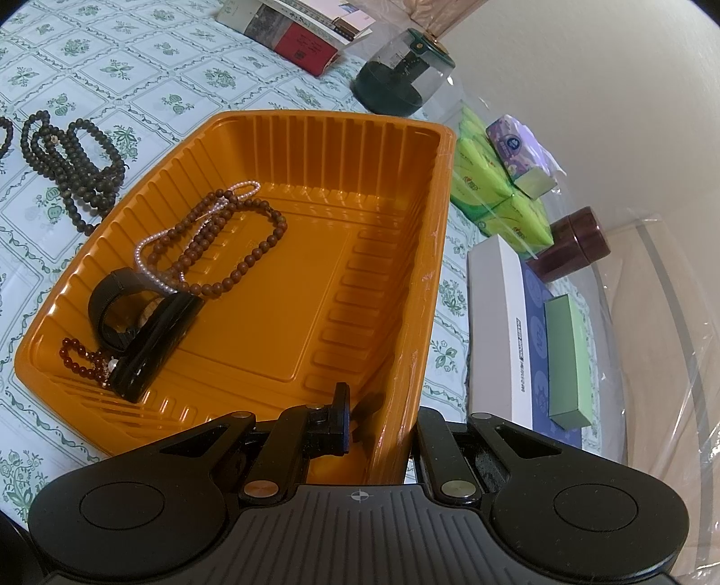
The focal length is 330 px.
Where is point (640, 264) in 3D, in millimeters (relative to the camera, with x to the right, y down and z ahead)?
(1268, -215, 1114)

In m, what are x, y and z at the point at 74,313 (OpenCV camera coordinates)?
(-0.167, 0.001, 0.144)

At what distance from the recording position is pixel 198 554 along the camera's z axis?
3.7 cm

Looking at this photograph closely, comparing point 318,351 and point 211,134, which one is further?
point 211,134

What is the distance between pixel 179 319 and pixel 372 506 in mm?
159

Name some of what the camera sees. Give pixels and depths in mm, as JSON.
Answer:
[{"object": "green box", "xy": [567, 355], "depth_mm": 397}, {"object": "brown tin", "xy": [572, 243], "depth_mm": 549}, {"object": "purple tissue pack", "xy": [518, 148], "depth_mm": 476}, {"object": "white box", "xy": [500, 324], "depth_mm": 373}]

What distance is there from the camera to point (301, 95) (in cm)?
39.0

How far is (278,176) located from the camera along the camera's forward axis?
0.266m

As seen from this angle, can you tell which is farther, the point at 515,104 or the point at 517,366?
the point at 515,104

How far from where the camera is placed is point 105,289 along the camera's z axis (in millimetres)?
147

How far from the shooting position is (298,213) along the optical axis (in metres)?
0.250

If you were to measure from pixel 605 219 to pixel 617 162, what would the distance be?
0.321 metres

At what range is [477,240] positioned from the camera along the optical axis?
507mm

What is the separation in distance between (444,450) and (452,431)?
0.046 ft

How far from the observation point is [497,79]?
98.8 cm

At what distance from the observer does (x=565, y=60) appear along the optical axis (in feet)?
2.679

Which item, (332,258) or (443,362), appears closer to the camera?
(332,258)

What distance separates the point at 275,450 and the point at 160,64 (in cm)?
43.5
